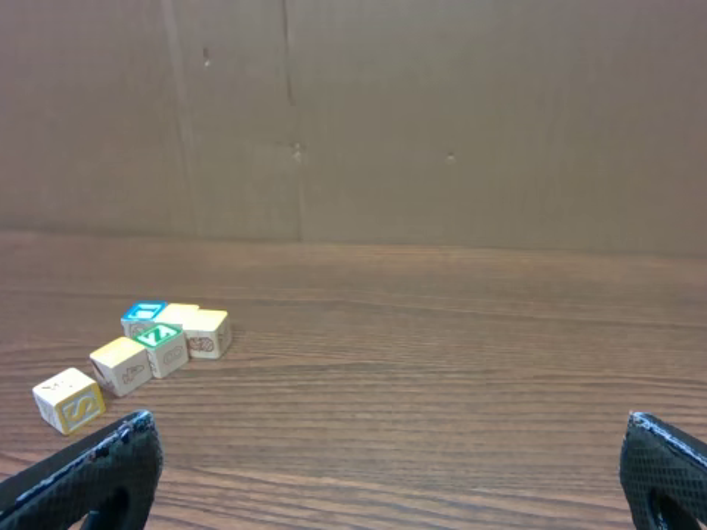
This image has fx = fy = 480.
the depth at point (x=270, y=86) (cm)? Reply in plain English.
From the lens, point (x=270, y=86) is about 57.5 cm away.

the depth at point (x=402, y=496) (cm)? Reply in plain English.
From the lens, point (x=402, y=496) is about 29.0 cm away.

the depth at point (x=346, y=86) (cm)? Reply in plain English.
From the lens, point (x=346, y=86) is about 55.9 cm away.

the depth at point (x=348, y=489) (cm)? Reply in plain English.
From the lens, point (x=348, y=489) is about 29.7 cm away.

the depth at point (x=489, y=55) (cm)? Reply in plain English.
From the lens, point (x=489, y=55) is about 51.6 cm away.

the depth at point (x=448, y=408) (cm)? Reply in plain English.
From the lens, point (x=448, y=408) is about 35.6 cm away.

